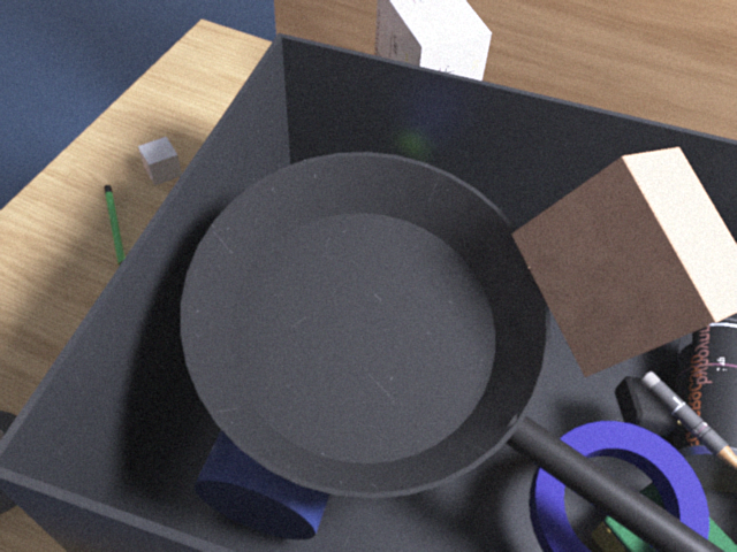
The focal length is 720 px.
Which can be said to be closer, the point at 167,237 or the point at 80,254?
the point at 167,237

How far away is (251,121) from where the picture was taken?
580 mm

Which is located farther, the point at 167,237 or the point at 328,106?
the point at 328,106

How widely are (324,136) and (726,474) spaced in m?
0.43

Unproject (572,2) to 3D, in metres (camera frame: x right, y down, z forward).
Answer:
(0.249, -0.333, 0.870)

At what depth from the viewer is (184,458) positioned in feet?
1.80

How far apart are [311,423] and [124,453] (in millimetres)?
153

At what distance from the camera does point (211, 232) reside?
47.7 cm

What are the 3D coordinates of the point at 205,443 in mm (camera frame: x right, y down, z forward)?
(-127, 130, 556)

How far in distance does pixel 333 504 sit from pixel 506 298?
19.9cm

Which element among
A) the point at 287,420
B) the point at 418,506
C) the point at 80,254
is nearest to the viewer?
the point at 287,420

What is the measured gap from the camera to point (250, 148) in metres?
0.59

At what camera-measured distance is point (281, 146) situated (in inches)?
26.38

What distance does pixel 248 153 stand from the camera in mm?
593

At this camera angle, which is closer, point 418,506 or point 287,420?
point 287,420

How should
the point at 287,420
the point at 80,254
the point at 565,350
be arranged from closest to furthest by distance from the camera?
1. the point at 287,420
2. the point at 565,350
3. the point at 80,254

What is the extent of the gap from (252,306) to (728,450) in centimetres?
33.8

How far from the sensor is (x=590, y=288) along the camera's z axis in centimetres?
44.5

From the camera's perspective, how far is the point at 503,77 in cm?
99.1

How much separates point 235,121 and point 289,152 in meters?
0.15

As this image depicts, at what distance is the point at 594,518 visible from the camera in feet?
1.75

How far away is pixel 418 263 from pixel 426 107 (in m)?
0.15

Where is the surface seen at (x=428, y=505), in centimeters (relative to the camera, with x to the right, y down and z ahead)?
(4.5, 17.1, 53.4)
